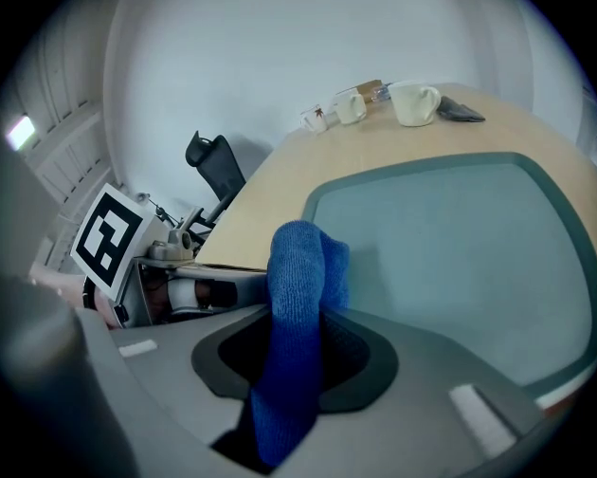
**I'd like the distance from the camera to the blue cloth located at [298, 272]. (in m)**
0.100 m

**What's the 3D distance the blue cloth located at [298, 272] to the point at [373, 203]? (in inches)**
4.9 in

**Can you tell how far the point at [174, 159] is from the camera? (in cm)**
116.3 cm

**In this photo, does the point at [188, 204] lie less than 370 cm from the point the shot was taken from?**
Yep

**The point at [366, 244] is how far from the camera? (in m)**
0.134 m

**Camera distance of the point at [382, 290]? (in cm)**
10.2 cm

